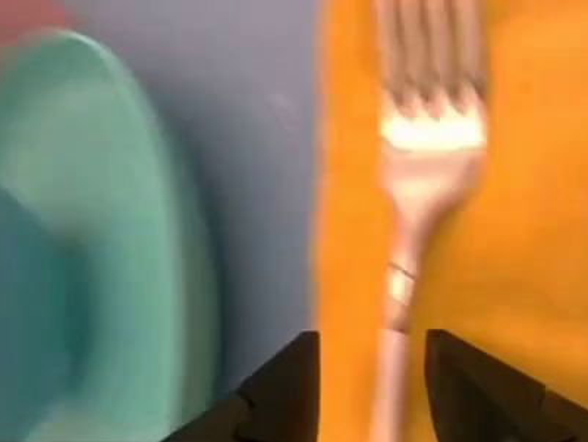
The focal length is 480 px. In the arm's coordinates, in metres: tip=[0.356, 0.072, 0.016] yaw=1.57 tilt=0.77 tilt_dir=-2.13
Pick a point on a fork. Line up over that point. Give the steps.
Fork: at (418, 176)
Spot straight below the gripper: (405, 340)
Error right in the picture ≈ 0.005 m
Error up in the picture ≈ 0.041 m
Picture right, in the arm's axes = (cos(yaw), sin(yaw)) = (cos(1.57), sin(1.57)) = (0.001, 1.000)
Picture up, in the arm's axes = (-sin(yaw), cos(yaw)) = (-1.000, 0.001)
Move = error right × picture right + error up × picture up = 0.005 × (0.001, 1.000) + 0.041 × (-1.000, 0.001) = (-0.041, 0.005) m
Target = tip + move = (0.356, 0.072) + (-0.041, 0.005) = (0.315, 0.077) m
Distance to move = √((-0.041)² + 0.005²) = 0.041 m
Lined up already (within 0.02 m)? 0.041 ≥ 0.02, so no
